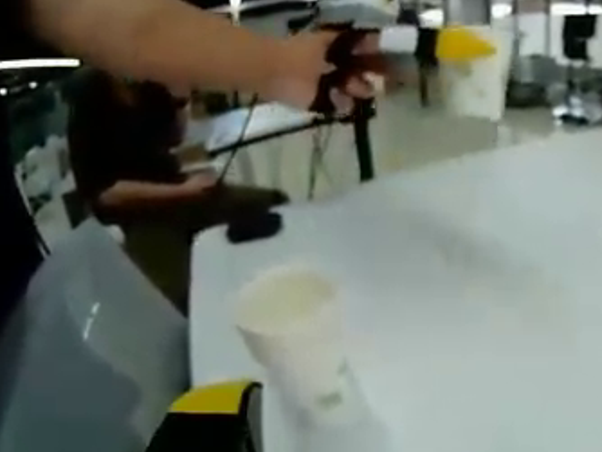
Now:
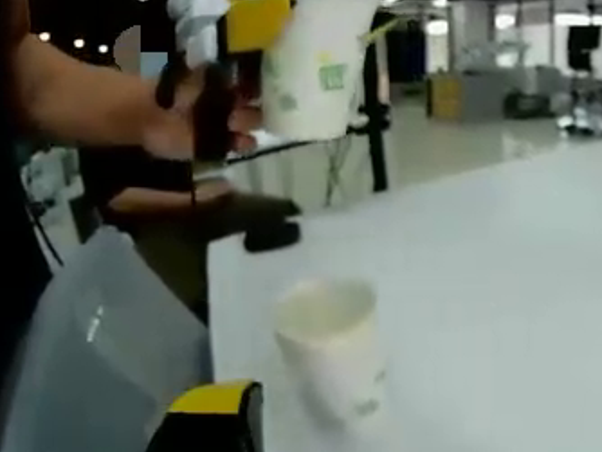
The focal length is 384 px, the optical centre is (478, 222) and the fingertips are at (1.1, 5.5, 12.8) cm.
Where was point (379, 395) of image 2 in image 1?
[342, 387]
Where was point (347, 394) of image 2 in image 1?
[309, 386]
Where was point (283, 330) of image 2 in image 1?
[246, 323]
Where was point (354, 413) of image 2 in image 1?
[316, 405]
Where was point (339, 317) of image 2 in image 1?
[302, 310]
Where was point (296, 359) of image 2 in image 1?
[259, 351]
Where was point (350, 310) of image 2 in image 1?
[313, 303]
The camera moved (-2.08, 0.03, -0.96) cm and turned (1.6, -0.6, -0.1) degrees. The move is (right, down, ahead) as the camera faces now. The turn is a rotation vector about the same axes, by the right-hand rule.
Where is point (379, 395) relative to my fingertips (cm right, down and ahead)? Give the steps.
In image 1: (342, 387)
Lens distortion: too large to triangulate
Estimated depth ~ 25.6 cm
Right of the camera ~ -7.3 cm
Down from the camera ~ 12.8 cm
From the fingertips = (right, down, depth) - fingertips = (-7.3, 12.8, 25.6) - (1.1, 5.5, 12.8) = (-8.4, 7.3, 12.8) cm
Is that point where the fingertips would close? no
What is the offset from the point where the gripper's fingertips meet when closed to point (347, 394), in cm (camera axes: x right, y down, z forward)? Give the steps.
In image 1: (309, 386)
Lens distortion: too large to triangulate
Estimated depth ~ 23.5 cm
Right of the camera ~ -9.1 cm
Down from the camera ~ 11.9 cm
From the fingertips = (right, down, depth) - fingertips = (-9.1, 11.9, 23.5) - (1.1, 5.5, 12.8) = (-10.2, 6.4, 10.7) cm
Is that point where the fingertips would close? no
